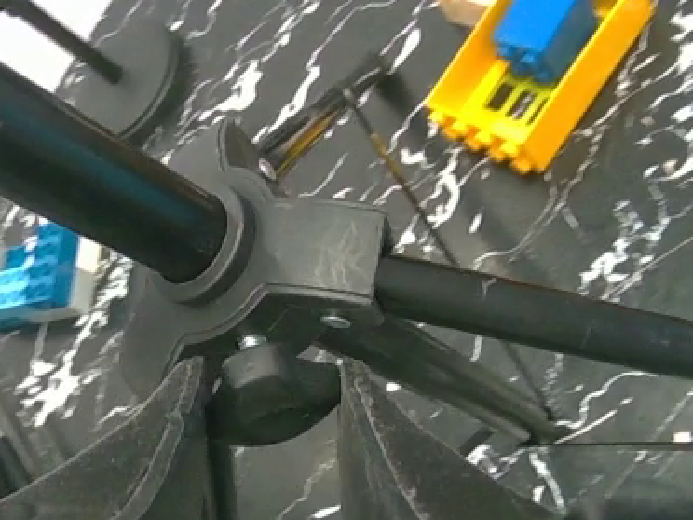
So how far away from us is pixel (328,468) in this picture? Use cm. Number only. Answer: 38.6
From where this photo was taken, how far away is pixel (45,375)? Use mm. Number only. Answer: 537
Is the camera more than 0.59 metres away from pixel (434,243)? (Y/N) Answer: N
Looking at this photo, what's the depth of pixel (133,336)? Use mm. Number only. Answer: 156
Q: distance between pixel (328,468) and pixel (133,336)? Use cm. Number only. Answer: 25.1
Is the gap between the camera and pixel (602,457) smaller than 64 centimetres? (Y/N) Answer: Y
